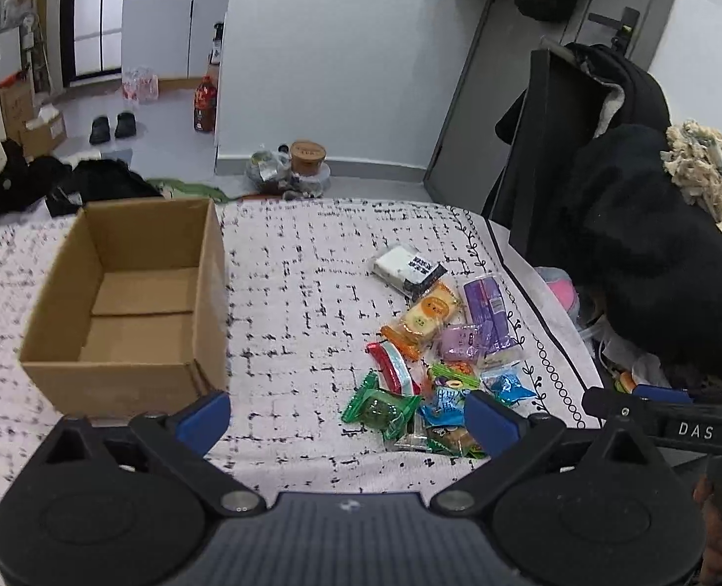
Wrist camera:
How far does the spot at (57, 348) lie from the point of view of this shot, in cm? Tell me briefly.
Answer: The distance from the camera to the spot at (57, 348) is 24.3 cm.
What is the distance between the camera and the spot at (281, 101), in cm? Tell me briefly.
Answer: Along the camera's viewing axis, the spot at (281, 101) is 122.5 cm out.
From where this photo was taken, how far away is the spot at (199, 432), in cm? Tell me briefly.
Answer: The distance between the lens and the spot at (199, 432) is 10.0 cm.
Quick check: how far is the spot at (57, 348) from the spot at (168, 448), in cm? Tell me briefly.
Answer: A string stretched from the spot at (57, 348) to the spot at (168, 448) would measure 28.5 cm.
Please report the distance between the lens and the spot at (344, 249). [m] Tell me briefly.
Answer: The depth of the spot at (344, 249) is 0.470 m.
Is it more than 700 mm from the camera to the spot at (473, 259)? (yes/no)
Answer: No
